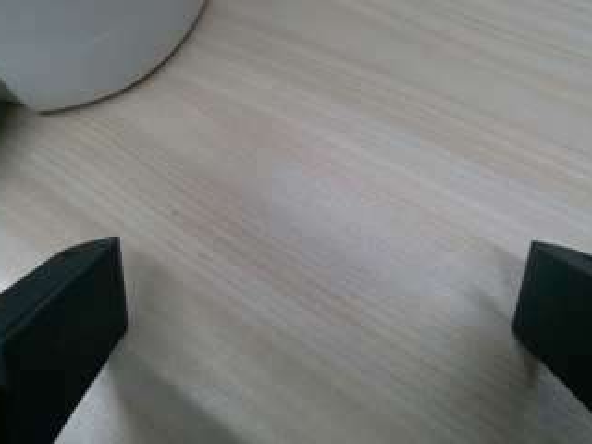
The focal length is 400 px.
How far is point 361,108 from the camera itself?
0.420 feet

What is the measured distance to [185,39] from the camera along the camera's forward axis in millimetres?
138

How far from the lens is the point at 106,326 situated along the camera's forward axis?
0.07 metres

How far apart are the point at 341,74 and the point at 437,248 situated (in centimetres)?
6.6

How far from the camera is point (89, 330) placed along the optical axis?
6.8cm

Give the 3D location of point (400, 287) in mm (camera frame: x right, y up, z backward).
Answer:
(26, -17, -103)

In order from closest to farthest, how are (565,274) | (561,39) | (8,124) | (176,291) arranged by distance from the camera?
(565,274), (176,291), (8,124), (561,39)

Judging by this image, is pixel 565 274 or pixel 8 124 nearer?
pixel 565 274

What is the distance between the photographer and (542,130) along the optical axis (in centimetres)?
12.7

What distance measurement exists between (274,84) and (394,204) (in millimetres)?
56

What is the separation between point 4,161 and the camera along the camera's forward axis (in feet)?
0.37

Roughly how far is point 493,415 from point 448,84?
0.10m

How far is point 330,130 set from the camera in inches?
4.87

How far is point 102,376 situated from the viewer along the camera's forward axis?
0.09 metres

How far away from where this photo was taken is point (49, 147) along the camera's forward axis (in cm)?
11.7

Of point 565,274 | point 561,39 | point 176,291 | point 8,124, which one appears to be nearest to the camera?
point 565,274

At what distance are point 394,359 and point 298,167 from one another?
0.189 feet

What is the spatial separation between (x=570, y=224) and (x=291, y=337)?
8.3 cm

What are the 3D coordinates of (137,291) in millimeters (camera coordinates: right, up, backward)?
(-40, -17, -99)

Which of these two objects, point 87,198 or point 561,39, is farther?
point 561,39

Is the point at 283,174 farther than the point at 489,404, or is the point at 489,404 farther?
the point at 283,174

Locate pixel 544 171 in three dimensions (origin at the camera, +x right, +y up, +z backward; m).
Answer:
(0.073, 0.015, -0.120)

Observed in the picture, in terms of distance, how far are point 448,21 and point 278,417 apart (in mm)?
144
